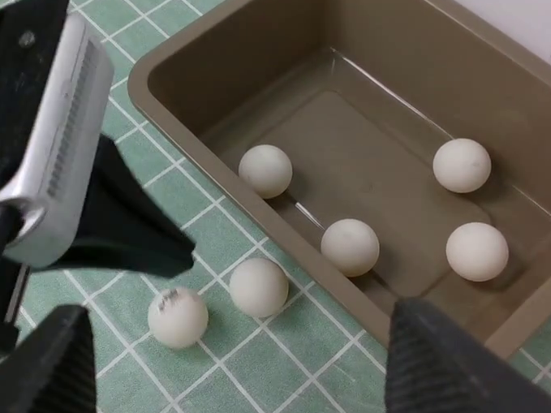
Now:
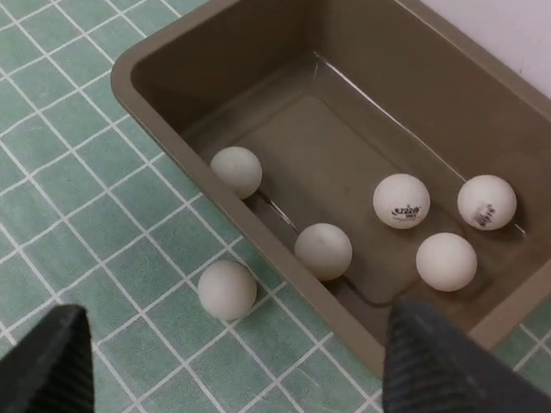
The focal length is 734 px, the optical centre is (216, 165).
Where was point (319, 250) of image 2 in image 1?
[344, 246]
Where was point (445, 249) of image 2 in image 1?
[475, 239]
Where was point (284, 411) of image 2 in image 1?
[321, 408]
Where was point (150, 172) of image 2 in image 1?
[178, 173]
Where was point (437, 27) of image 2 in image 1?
[462, 15]
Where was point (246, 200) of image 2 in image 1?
[271, 198]
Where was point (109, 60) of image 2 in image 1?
[133, 63]
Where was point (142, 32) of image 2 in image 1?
[165, 33]
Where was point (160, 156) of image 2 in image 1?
[187, 156]
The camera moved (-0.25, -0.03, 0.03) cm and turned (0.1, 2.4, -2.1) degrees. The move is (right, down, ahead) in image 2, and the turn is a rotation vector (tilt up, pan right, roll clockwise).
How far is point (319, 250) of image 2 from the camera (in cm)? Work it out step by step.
Same point in image 1: (344, 246)
Lens distortion: small
With the camera's turn undone = (344, 246) rotated by (-0.1, -2.4, 2.1) degrees = (310, 251)
Disparity in x = 310 − 319 = -9 px, too small to triangulate
Depth by eye ≈ 49.8 cm
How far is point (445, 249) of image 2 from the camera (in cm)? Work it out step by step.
Same point in image 1: (475, 239)
Lens distortion: small
With the camera's turn undone = (475, 239) rotated by (-0.1, -2.4, 2.1) degrees = (438, 248)
Disparity in x = 438 − 445 = -7 px, too small to triangulate
Depth by eye ≈ 50.2 cm
